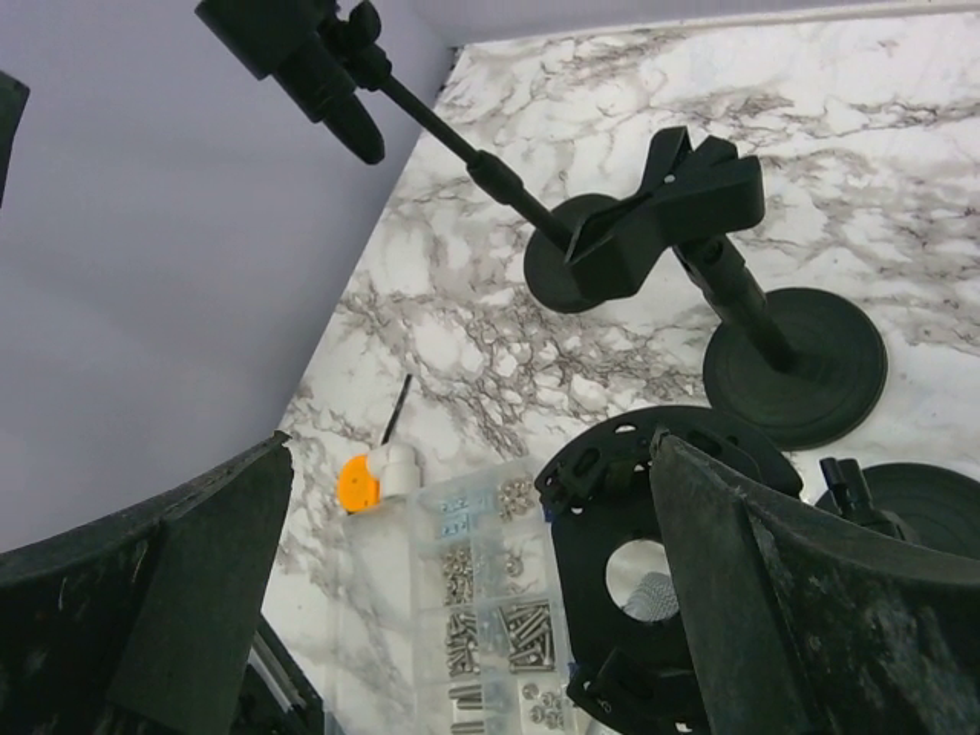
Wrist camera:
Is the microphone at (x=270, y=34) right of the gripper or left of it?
left
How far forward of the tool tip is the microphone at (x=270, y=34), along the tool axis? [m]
0.220 meters
